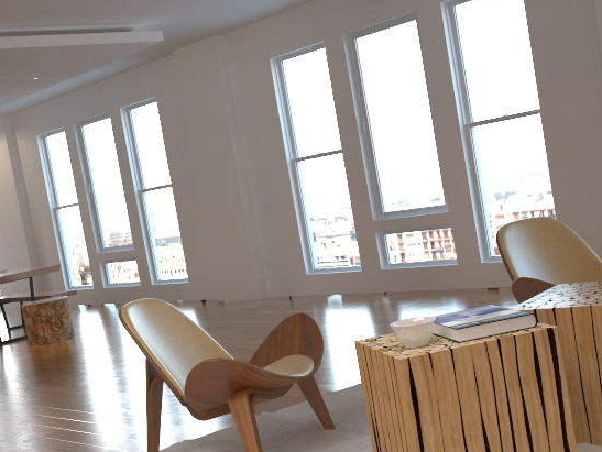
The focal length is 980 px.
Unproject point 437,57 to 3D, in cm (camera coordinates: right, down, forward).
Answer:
(110, -136, 811)

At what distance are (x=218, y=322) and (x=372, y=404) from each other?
208 inches

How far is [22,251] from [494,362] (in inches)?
441

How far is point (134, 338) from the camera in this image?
3981mm

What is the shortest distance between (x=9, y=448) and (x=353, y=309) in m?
3.70

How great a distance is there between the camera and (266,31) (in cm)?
947

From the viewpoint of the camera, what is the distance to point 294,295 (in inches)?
385

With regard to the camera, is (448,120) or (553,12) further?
(448,120)

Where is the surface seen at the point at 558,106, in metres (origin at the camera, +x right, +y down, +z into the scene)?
(1.88, -0.88, 7.41)

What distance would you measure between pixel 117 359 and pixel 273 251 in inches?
108

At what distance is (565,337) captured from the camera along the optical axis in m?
3.61

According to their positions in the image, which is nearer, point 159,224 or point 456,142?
point 456,142

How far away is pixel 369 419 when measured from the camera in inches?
141

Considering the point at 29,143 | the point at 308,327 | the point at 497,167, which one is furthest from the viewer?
the point at 29,143

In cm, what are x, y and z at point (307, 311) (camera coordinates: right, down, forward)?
(5, 74, 845)

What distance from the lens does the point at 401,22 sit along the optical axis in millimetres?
8389

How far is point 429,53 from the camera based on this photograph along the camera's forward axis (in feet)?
26.8

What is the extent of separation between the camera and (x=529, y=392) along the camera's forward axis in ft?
10.6

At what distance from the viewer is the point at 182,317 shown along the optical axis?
4374 millimetres

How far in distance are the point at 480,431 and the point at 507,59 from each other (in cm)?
510

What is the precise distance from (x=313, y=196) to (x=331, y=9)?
5.81ft

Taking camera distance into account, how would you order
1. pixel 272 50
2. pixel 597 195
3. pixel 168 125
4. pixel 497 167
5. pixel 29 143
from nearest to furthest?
pixel 597 195 → pixel 497 167 → pixel 272 50 → pixel 168 125 → pixel 29 143
